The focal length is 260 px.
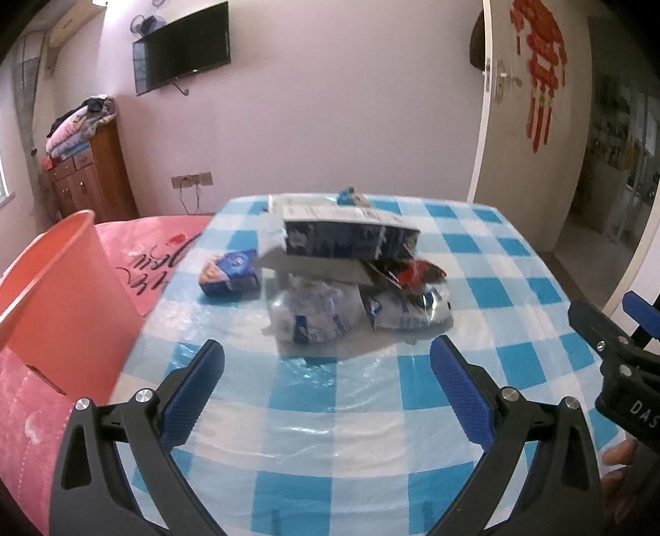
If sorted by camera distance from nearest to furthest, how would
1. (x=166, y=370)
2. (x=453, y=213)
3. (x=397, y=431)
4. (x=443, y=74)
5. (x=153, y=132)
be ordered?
(x=397, y=431)
(x=166, y=370)
(x=453, y=213)
(x=443, y=74)
(x=153, y=132)

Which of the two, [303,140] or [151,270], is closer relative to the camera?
[151,270]

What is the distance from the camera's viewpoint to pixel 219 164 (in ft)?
4.62

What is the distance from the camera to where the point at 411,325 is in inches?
9.11

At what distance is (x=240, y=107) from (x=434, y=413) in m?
1.56

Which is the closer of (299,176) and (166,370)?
(166,370)

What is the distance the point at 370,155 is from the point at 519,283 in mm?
1228

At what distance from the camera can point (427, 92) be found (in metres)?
1.05

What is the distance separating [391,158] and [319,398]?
1.39 m

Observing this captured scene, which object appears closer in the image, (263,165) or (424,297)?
(424,297)

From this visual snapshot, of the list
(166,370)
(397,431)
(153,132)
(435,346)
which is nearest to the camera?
(435,346)

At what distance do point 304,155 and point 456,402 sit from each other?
1463 millimetres

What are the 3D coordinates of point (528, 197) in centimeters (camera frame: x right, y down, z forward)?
(108.6, -38.7, 105.2)

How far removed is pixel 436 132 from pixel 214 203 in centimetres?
146.9

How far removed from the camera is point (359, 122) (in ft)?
3.97

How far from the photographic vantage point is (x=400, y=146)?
1.27m

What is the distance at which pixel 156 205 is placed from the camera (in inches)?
63.13

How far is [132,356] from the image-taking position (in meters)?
0.19

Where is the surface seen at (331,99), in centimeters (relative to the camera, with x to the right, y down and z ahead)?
(1.0, -88.9, 113.9)

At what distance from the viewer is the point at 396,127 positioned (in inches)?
47.31

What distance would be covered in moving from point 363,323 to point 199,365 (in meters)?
0.18

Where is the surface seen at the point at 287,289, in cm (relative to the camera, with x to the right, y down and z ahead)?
(-3.7, 1.9, 22.4)

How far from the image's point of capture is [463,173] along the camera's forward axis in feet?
4.30
